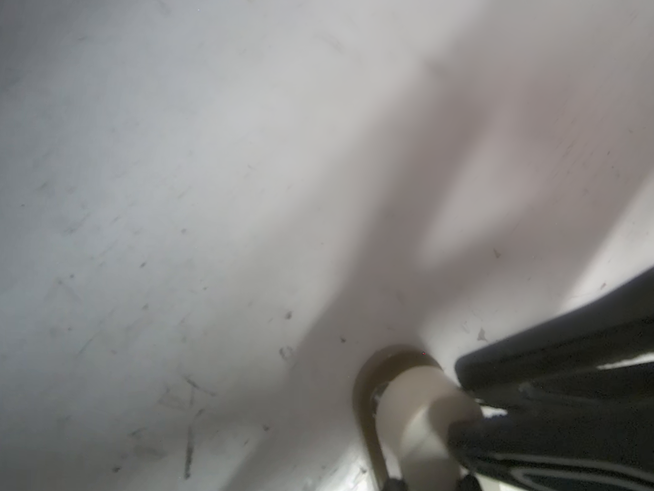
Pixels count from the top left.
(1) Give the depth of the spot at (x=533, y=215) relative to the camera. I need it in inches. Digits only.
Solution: 5.2
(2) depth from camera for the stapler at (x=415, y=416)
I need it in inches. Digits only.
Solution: 3.5
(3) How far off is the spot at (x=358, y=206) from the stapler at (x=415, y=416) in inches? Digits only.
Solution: 2.2
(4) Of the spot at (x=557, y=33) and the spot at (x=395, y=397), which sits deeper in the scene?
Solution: spot at (x=557, y=33)
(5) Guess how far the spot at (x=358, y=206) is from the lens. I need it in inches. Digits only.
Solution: 4.8
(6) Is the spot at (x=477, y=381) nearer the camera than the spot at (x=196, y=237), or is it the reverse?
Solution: spot at (x=477, y=381)
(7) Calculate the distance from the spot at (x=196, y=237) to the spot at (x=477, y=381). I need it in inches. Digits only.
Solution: 3.0
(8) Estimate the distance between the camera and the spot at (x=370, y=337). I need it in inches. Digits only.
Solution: 4.9
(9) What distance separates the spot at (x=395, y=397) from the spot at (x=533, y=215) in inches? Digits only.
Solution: 3.0
